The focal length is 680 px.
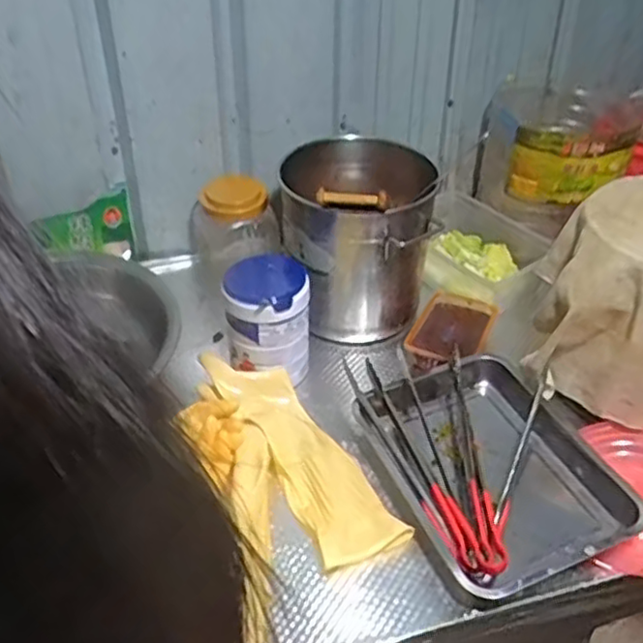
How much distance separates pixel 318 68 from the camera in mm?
1182

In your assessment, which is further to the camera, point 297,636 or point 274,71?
point 274,71

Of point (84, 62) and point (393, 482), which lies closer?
point (393, 482)

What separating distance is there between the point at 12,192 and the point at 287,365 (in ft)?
1.80

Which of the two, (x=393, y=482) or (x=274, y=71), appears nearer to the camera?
(x=393, y=482)

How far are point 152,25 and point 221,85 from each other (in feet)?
0.47

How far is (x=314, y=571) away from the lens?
0.81 metres

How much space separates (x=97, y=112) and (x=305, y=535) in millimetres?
735

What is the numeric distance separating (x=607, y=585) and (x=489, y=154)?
0.80 metres

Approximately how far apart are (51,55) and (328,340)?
0.61m

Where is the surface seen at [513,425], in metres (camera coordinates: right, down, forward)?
(0.278, 0.150, 0.989)

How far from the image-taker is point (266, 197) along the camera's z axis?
1173 mm

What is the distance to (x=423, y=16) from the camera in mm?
1230

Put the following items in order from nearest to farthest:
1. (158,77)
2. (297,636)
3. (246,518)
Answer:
(297,636) < (246,518) < (158,77)

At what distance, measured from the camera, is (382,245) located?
1.02 m

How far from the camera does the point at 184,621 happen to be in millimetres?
819

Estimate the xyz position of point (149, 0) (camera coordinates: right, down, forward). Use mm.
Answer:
(-258, -481, 1026)

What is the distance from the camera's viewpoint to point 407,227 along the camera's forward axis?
41.09 inches

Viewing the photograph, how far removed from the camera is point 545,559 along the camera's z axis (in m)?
0.82

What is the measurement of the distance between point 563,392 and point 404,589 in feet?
1.23

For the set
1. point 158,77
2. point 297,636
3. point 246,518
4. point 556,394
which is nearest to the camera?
point 297,636

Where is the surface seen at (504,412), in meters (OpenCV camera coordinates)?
(0.267, 0.132, 1.000)

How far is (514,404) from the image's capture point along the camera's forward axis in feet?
3.31
